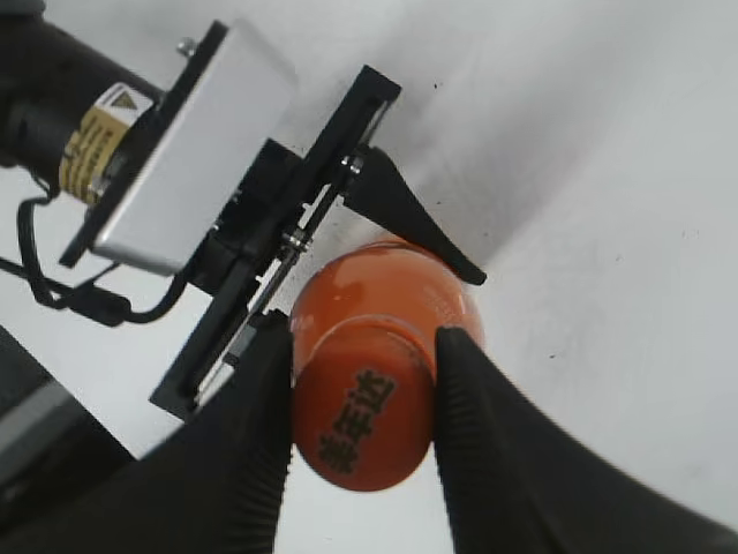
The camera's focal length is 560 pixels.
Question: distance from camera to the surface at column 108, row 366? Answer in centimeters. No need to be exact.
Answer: 36

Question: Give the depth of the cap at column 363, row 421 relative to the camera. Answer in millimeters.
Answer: 104

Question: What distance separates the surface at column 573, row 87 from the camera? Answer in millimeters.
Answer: 335

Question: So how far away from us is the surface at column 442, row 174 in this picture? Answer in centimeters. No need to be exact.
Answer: 34

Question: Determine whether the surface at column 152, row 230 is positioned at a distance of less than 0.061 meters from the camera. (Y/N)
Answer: N.

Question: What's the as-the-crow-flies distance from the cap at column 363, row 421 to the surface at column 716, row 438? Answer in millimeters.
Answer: 322

